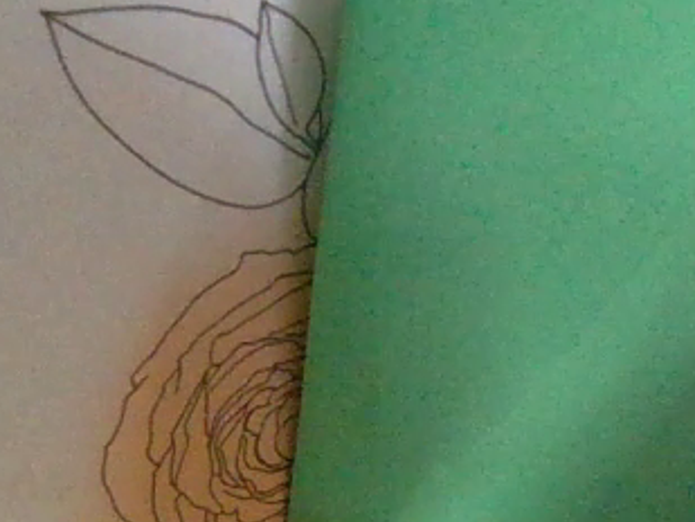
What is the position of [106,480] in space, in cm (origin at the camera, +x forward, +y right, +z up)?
(7.5, -2.1, -1.9)

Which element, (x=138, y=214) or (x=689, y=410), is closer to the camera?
(x=138, y=214)

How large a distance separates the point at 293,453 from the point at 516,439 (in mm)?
28

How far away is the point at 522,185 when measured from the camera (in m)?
0.086

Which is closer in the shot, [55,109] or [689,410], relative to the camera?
[55,109]

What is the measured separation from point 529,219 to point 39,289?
4.8cm

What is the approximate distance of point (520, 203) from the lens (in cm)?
8.7

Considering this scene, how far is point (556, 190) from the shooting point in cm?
8.9

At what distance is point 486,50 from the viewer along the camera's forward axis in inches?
3.08

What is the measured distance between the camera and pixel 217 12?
2.71 inches

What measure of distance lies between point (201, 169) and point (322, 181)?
0.040 feet

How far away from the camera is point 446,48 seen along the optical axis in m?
0.076

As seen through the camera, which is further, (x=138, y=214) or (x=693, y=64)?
(x=693, y=64)

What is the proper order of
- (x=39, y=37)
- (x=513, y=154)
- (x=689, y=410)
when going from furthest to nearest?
(x=689, y=410)
(x=513, y=154)
(x=39, y=37)

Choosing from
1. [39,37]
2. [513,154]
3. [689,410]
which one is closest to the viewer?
[39,37]

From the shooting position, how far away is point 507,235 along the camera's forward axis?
88 mm

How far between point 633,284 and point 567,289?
0.011 m

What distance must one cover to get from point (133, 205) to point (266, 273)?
1.4 centimetres

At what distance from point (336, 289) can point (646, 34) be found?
0.133 feet

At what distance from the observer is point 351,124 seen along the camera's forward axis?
7.6 centimetres

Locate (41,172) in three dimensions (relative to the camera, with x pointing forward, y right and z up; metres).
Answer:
(0.064, -0.023, 0.007)

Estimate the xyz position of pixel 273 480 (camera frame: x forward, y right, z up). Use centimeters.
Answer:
(8.5, -0.7, -2.1)

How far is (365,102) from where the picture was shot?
7.5 cm
